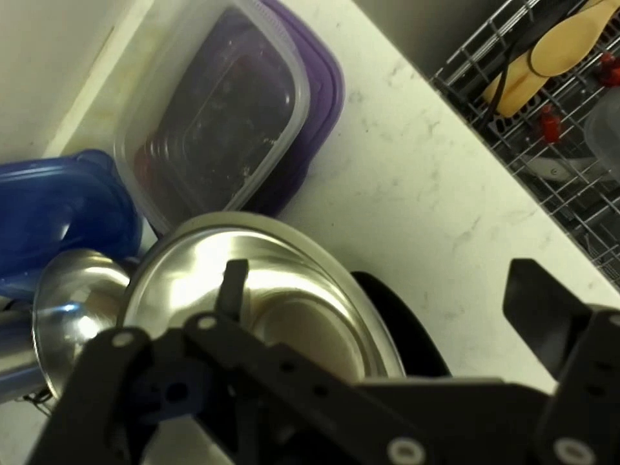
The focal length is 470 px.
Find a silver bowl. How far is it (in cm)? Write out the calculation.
Location: (84, 279)
Edge pixels: (36, 353), (109, 258)
Size in the image = sqrt((109 - 36)^2 + (353 - 258)^2) = 120 px
Actual size: about 14.5 cm
Distance from the camera = focal length * actual size / size in the image = 470 * 14.5 / 120 = 56.8 cm
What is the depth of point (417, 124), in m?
0.396
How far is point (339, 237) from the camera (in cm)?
44.4
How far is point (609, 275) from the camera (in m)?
0.644
